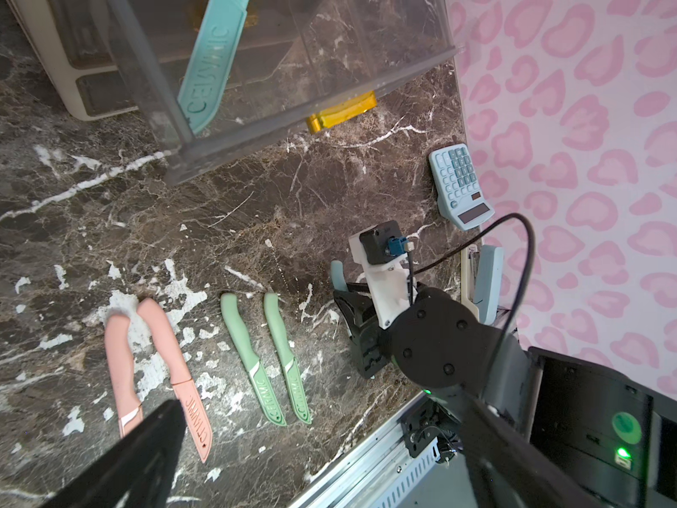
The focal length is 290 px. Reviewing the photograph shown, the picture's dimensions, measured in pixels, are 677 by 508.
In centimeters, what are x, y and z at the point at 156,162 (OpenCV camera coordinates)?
(-18.3, -8.6, 27.4)

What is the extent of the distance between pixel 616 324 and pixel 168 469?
0.79m

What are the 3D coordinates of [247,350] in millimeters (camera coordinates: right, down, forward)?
(-105, 103, 318)

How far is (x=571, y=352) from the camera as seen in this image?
0.67 metres

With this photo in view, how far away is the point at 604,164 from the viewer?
21.35 inches

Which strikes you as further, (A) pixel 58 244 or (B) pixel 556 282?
(B) pixel 556 282

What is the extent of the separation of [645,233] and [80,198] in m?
0.81

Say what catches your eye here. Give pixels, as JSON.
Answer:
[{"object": "clear drawer", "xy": [259, 135]}]

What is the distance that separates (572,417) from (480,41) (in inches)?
27.52

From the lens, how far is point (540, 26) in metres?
0.55

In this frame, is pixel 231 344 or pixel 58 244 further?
pixel 231 344

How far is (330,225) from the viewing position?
39.7cm

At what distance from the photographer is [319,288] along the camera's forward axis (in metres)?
0.39

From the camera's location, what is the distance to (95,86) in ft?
0.65

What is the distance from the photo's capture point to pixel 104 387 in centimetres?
24.6

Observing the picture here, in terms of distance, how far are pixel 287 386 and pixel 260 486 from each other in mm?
110

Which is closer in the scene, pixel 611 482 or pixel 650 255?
pixel 611 482

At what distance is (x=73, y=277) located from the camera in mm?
234
